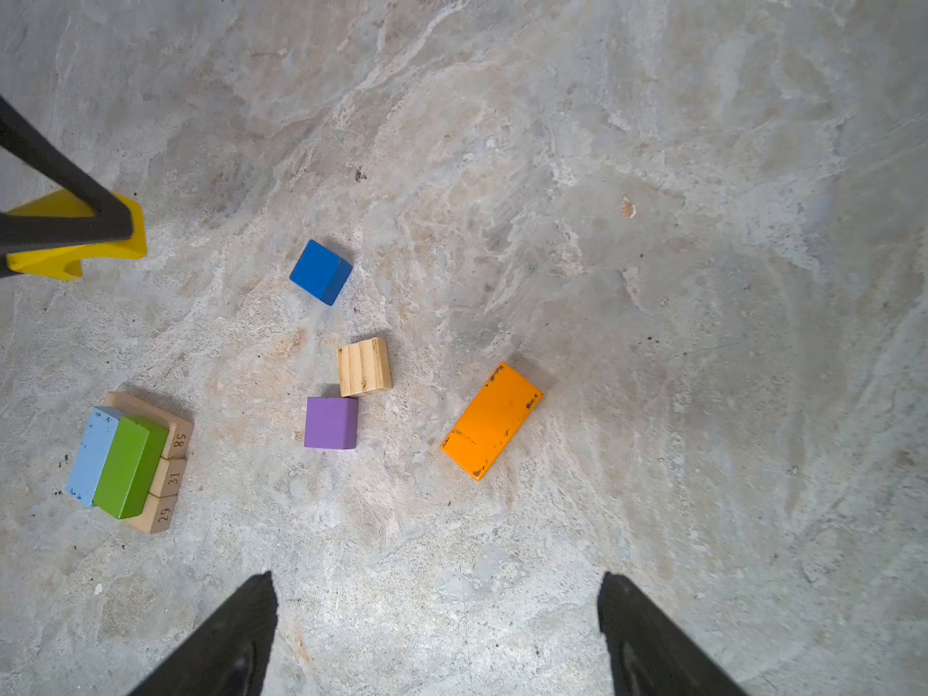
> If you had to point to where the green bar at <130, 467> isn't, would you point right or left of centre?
right
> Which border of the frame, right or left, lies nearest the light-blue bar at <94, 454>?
left
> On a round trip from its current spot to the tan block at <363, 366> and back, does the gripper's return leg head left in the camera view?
no
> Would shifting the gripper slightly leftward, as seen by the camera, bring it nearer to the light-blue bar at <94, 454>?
yes
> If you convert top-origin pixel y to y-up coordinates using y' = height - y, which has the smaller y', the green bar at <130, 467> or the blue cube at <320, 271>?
the green bar
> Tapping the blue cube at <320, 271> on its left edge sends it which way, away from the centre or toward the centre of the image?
toward the centre
